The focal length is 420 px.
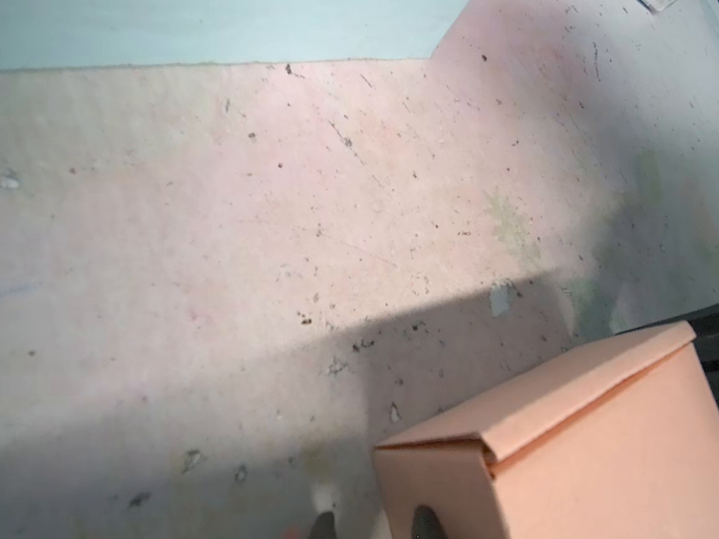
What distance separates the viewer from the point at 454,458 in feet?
0.274

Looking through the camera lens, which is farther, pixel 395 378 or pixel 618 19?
pixel 618 19

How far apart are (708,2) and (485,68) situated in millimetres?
467

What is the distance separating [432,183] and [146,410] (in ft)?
0.360

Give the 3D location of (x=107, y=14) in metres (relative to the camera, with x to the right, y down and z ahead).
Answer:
(-0.053, -0.050, 0.093)

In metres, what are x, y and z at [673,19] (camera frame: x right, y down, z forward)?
(0.279, -0.206, 0.371)

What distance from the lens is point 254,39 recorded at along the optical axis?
11.9cm

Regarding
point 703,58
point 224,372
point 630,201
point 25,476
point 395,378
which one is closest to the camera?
point 25,476

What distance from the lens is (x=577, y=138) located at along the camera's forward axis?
21.8 cm

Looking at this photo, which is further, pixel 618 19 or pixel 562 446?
pixel 618 19

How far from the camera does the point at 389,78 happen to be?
0.156 meters

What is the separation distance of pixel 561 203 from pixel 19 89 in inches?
7.65

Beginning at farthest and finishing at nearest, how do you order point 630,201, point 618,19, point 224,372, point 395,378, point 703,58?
1. point 703,58
2. point 618,19
3. point 630,201
4. point 395,378
5. point 224,372

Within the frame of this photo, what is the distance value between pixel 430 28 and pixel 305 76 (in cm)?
5.3

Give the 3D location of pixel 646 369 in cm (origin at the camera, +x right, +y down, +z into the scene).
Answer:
(8.1, 2.7, 11.5)

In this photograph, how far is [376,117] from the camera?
0.481 ft

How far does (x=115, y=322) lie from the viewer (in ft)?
0.297

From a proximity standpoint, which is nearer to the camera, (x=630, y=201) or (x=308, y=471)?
(x=308, y=471)

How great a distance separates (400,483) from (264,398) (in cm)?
3.8

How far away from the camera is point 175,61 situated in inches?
4.44

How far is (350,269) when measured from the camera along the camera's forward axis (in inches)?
4.87

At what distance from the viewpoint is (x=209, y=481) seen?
0.296ft

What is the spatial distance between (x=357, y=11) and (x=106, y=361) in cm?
11.1
